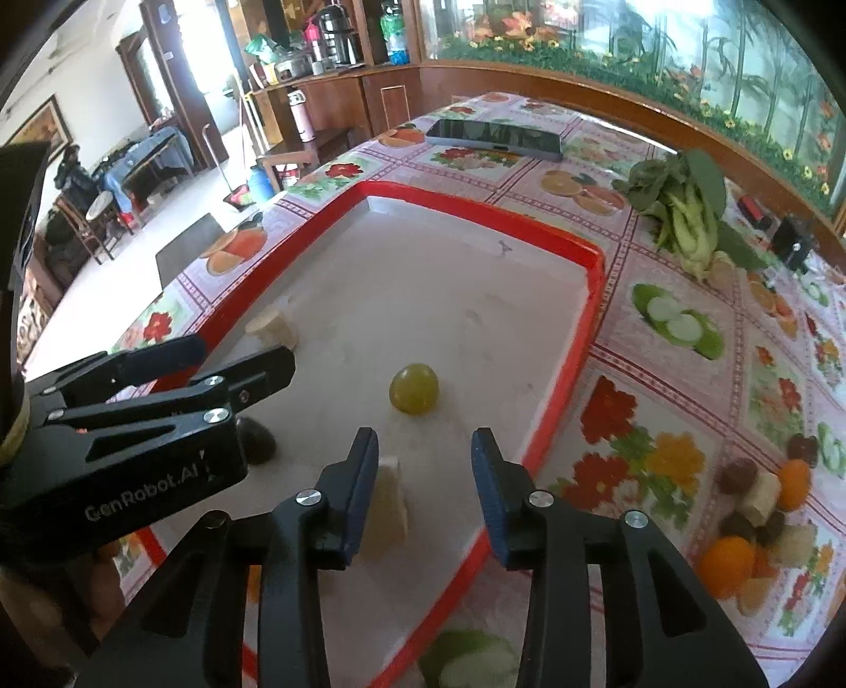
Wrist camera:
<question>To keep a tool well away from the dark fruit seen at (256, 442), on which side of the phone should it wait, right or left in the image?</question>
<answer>right</answer>
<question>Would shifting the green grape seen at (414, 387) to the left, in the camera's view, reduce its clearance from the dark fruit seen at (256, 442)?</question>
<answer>yes</answer>
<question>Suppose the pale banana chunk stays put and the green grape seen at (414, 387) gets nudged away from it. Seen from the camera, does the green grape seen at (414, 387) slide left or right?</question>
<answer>right</answer>
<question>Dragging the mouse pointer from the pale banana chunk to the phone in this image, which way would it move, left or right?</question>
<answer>right</answer>
